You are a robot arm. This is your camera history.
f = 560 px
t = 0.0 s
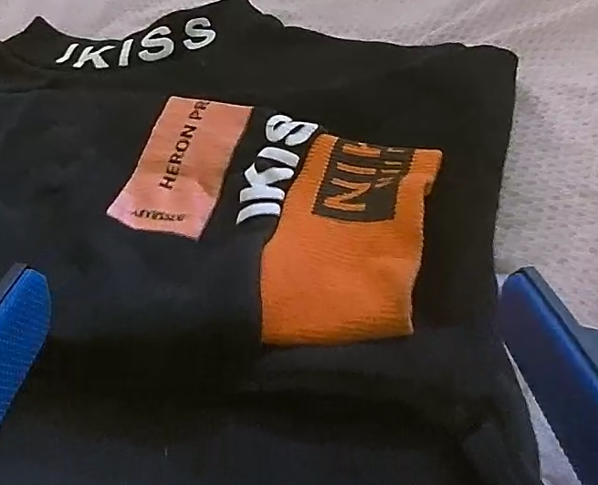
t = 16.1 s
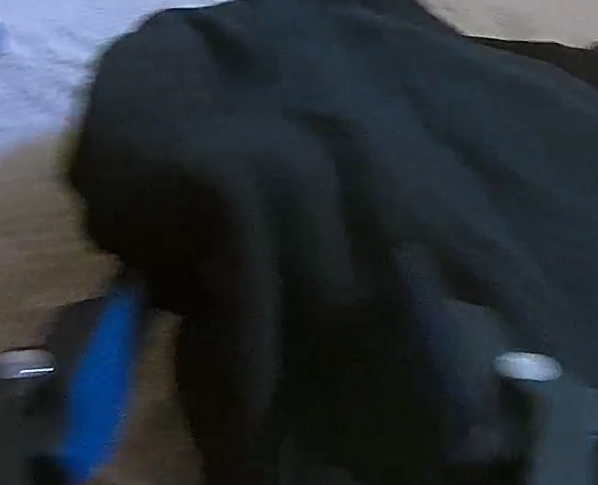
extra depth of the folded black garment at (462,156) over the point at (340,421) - 56 mm
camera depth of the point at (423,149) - 165 mm
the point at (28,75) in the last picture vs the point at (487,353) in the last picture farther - the point at (28,75) in the last picture
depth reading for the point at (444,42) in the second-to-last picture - 265 mm
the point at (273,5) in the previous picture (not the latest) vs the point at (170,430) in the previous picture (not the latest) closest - the point at (170,430) in the previous picture (not the latest)
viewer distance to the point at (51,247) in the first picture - 203 mm
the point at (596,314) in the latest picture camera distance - 137 mm
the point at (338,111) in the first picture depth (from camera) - 231 mm
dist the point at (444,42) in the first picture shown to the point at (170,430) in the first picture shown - 219 mm
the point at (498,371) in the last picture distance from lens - 87 mm
